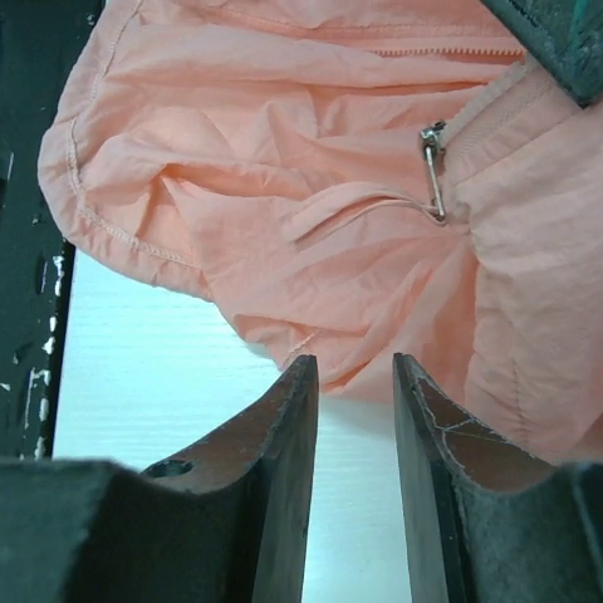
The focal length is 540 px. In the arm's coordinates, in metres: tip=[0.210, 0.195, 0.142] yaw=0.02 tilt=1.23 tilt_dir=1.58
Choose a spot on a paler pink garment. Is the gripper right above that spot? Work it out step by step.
Paler pink garment: at (591, 344)
Where the gripper would land: (351, 425)
Error right in the image ≈ 0.060 m
Error up in the image ≈ 0.002 m
Image right, in the arm's axes = (cos(yaw), sin(yaw)) = (cos(0.02), sin(0.02)) = (1.000, 0.020)
Image up, in the arm's axes = (-sin(yaw), cos(yaw)) = (-0.020, 1.000)
Move = error right × image right + error up × image up = 0.060 × (1.000, 0.020) + 0.002 × (-0.020, 1.000) = (0.060, 0.003) m
New position = tip + move = (0.210, 0.195) + (0.060, 0.003) = (0.270, 0.198) m
Distance to move = √(0.060² + 0.003²) = 0.060 m
Lined up (within 0.02 m)? 0.060 ≥ 0.02, so no
